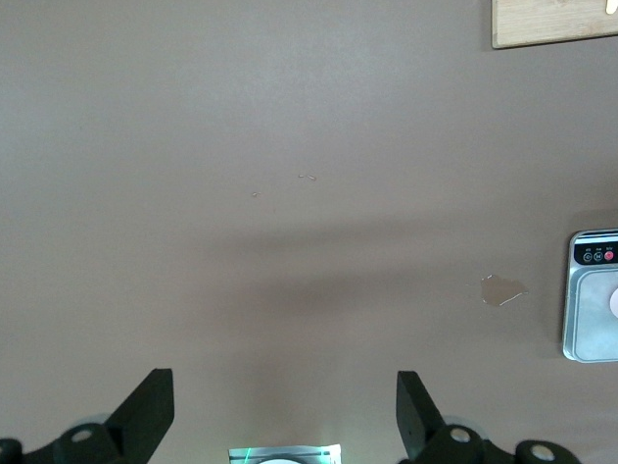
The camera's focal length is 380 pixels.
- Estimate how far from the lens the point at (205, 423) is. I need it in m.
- Roughly 0.64 meters
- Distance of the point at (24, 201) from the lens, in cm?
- Roughly 56 centimeters
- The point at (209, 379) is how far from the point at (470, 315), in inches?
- Roughly 17 inches
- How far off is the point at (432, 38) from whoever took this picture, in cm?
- Roughly 49 centimeters
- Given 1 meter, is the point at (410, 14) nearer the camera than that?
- Yes
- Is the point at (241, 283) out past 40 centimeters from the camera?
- Yes
